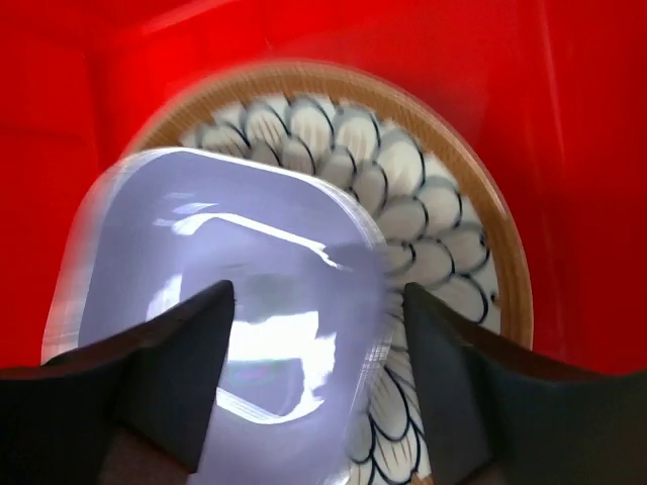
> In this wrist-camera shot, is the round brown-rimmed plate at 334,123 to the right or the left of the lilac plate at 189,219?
right
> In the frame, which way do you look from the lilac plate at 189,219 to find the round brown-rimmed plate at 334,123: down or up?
up
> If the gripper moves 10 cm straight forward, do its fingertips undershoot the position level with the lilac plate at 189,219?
No
